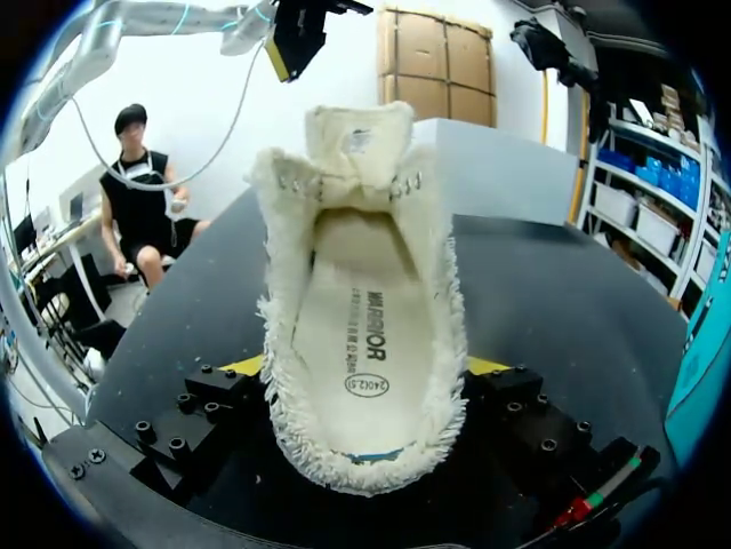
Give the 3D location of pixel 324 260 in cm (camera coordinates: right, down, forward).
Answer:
(-2.6, -0.7, 15.2)

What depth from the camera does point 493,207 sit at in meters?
0.34

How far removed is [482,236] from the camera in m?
0.28

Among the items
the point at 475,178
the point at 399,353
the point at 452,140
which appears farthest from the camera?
the point at 475,178

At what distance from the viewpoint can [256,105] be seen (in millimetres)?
1132

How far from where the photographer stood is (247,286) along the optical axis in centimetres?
18.3

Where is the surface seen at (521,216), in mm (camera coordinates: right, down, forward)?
(267, -94, 346)

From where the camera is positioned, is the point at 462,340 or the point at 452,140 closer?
the point at 462,340

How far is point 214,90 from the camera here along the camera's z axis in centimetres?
100.9

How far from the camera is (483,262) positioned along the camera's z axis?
0.726 ft

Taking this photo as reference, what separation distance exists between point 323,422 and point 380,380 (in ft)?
0.10

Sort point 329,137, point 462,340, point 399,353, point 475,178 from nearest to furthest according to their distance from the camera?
point 462,340, point 399,353, point 329,137, point 475,178

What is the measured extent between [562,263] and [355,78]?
151.5 centimetres

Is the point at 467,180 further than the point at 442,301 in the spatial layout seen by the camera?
Yes

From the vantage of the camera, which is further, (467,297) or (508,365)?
(467,297)

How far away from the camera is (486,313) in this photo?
0.16 metres

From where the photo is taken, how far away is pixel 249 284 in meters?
0.18

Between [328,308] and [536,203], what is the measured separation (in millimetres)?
400

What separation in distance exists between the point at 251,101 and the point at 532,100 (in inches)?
68.76

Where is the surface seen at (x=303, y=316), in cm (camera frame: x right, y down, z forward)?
(-3.1, 2.2, 11.6)

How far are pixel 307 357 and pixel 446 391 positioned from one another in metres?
0.06

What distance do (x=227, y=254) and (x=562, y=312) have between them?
32.8cm

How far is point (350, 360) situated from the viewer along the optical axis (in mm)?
98
